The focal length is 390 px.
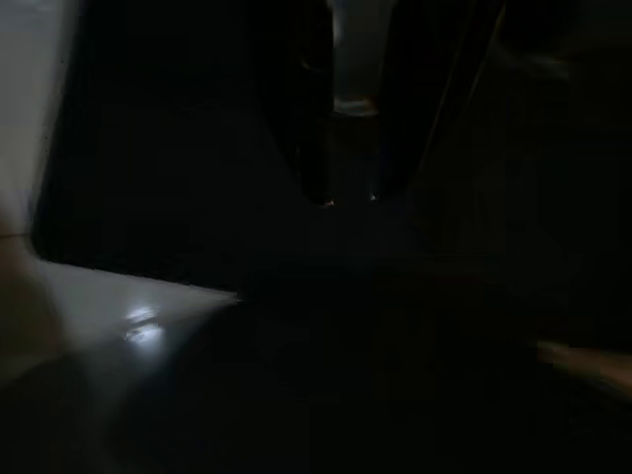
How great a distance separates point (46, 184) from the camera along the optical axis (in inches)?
23.43

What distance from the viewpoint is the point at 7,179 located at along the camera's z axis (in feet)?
1.91

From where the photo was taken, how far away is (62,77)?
58.3 cm

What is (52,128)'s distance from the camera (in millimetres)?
588

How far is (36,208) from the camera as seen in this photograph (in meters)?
0.59

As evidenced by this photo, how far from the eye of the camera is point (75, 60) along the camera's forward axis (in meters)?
0.59

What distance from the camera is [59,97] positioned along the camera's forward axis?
58.5 centimetres

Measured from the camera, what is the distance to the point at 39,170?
58.9cm
